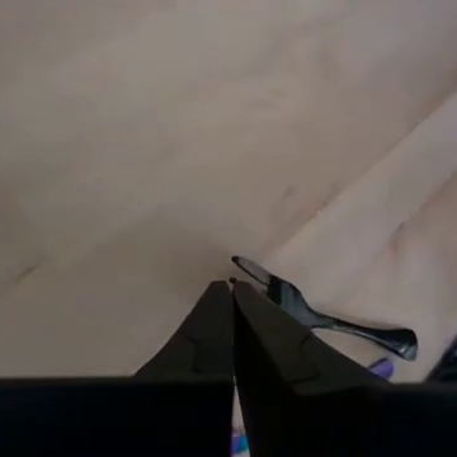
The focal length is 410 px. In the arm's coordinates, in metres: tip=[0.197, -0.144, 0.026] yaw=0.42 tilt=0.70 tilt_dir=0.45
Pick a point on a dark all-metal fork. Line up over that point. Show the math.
Dark all-metal fork: pixel (330, 320)
Spot straight below the gripper: (162, 264)
Offset right in the picture ≈ 0.096 m
Offset up in the picture ≈ -0.056 m
Picture right, in the arm's axes = (cos(yaw), sin(yaw)) = (cos(0.42), sin(0.42)) = (0.913, 0.408)
Picture up, in the arm's axes = (-sin(yaw), cos(yaw)) = (-0.408, 0.913)
Move = offset right × picture right + offset up × picture up = 0.096 × (0.913, 0.408) + (-0.056) × (-0.408, 0.913) = (0.110, -0.012) m
Target = tip + move = (0.197, -0.144) + (0.110, -0.012) = (0.307, -0.156) m
Distance to move = √(0.110² + (-0.012)²) = 0.111 m
Lined up before the move (within 0.02 m)? 0.111 ≥ 0.02, so no
